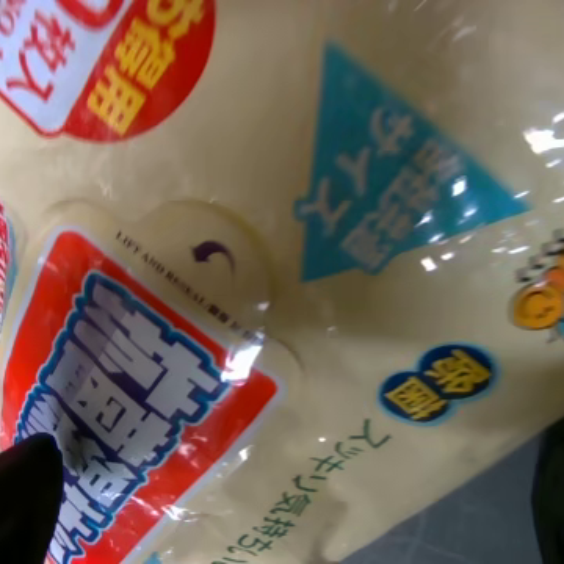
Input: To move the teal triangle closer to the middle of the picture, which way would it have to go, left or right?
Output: left
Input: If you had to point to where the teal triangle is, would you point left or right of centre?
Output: right
